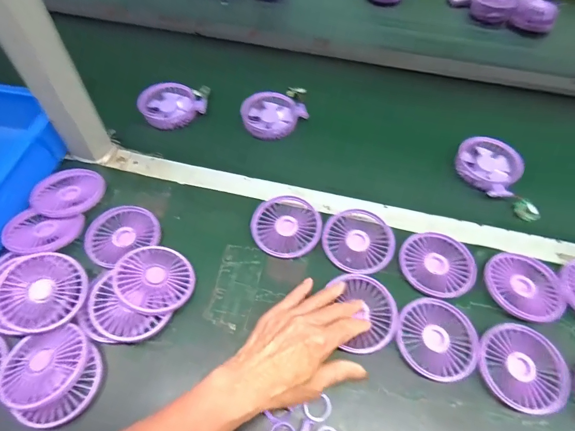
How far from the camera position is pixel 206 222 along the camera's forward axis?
1.623 feet

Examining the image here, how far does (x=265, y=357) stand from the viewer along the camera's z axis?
0.336 meters

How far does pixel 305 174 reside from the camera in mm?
935

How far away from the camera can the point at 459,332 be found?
16.20 inches

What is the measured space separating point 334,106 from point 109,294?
693 millimetres

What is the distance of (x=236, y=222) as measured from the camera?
487 millimetres

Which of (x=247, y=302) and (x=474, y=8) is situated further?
(x=474, y=8)

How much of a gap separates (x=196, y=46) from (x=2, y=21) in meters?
0.429

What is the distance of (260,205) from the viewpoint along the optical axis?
1.606 feet

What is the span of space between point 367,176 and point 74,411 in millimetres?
762

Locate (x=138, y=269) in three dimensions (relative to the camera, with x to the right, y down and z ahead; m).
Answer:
(-0.173, 0.063, 0.421)

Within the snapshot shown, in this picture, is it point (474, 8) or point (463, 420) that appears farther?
point (474, 8)

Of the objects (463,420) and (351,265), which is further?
(351,265)

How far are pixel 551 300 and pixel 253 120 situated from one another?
0.478 m

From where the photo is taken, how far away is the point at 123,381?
0.392 metres

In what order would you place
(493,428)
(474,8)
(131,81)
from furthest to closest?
1. (474,8)
2. (131,81)
3. (493,428)

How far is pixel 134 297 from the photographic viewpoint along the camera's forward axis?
1.316ft

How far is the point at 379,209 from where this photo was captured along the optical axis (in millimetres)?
515

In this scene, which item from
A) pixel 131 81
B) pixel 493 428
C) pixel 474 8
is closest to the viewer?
pixel 493 428

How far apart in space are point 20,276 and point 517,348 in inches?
21.79

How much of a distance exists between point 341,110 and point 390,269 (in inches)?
22.32

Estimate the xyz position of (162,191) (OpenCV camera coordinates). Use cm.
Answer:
(-18.1, -3.4, 52.5)

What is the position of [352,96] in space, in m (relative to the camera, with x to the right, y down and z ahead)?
(0.164, -0.298, 0.911)
